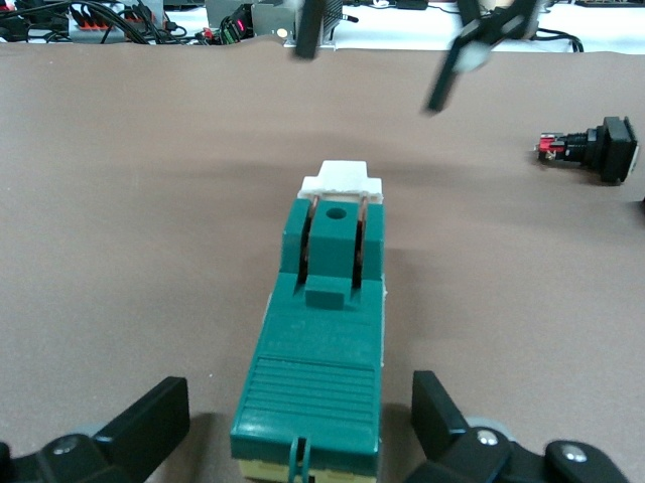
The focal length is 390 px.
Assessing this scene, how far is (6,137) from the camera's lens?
34.7 cm

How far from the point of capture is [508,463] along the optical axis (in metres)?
0.10

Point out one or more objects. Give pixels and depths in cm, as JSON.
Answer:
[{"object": "switch", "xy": [325, 301], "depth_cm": 14.7}]

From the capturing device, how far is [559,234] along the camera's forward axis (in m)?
0.24

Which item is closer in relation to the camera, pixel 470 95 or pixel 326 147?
pixel 326 147

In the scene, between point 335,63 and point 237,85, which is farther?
point 335,63

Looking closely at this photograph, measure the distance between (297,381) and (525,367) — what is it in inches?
4.03

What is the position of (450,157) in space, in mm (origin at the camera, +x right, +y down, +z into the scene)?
(103, -73, 321)

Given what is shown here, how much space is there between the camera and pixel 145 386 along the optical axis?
15.6 cm

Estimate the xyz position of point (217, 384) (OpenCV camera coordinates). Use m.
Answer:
(-0.044, 0.056, 0.157)

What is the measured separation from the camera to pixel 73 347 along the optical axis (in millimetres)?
171

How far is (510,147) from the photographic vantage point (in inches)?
13.30

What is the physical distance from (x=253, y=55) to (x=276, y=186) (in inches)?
15.64

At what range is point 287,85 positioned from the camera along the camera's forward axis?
1.545 ft

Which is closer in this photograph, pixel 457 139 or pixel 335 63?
pixel 457 139

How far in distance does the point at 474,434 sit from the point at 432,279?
0.11 metres

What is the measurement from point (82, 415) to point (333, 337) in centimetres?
10.0

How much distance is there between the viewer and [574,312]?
7.44 inches
